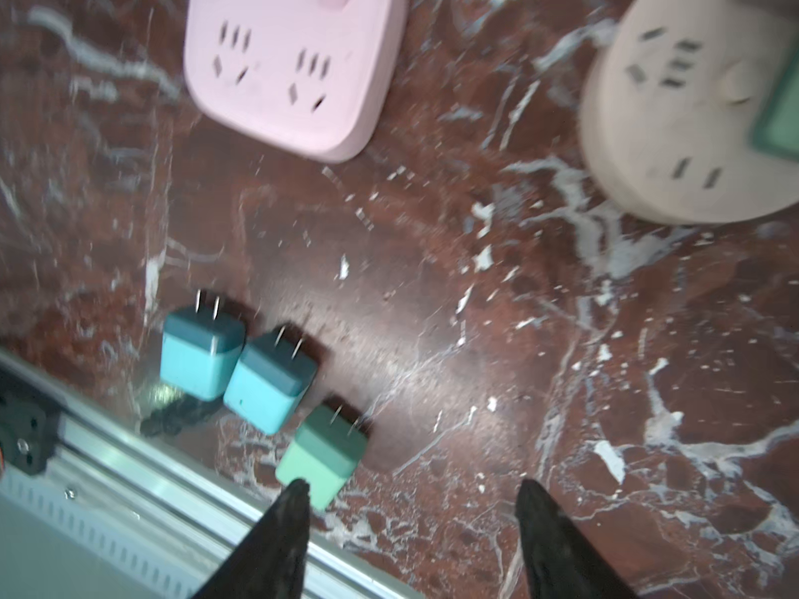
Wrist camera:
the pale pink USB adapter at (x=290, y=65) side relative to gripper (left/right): left
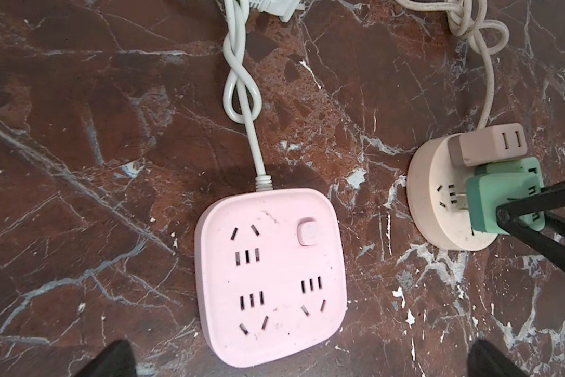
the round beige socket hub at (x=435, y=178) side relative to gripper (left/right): right
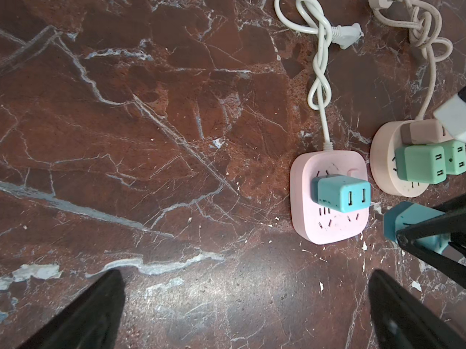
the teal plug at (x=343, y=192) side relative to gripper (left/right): right
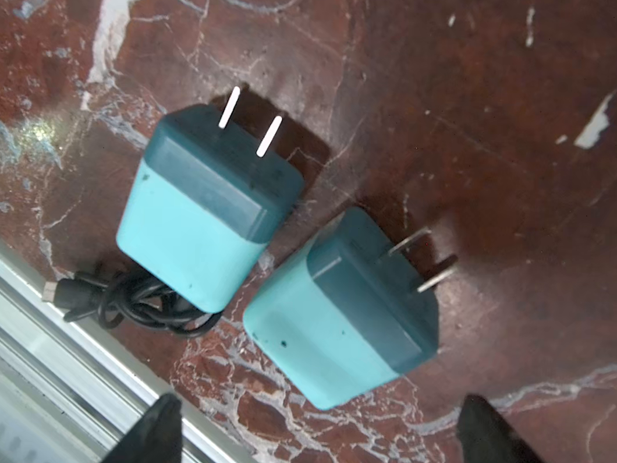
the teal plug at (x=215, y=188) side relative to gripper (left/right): left
